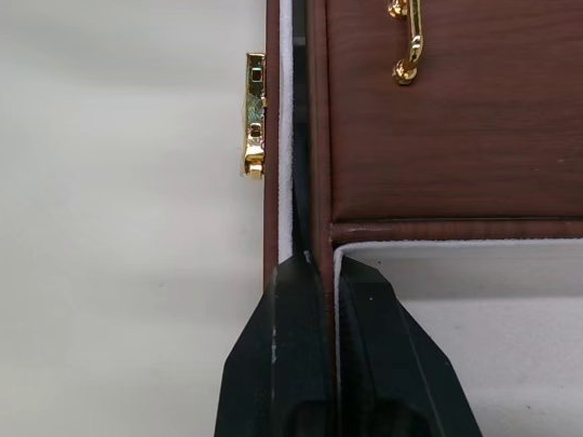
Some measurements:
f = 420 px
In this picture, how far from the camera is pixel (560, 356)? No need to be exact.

11cm

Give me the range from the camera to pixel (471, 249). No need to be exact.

10cm

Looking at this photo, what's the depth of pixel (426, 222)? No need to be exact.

8cm

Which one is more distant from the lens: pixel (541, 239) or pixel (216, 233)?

Pixel (216, 233)

